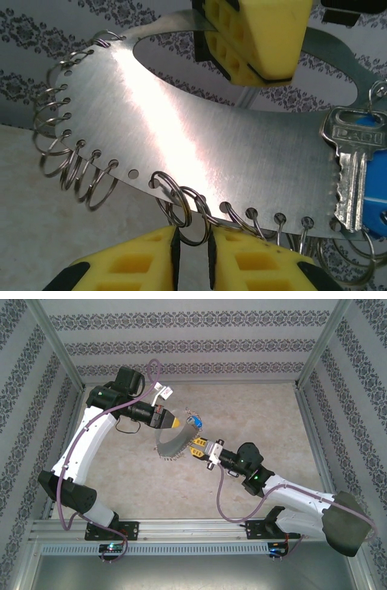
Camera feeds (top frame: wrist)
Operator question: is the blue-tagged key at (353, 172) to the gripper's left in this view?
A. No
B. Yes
A.
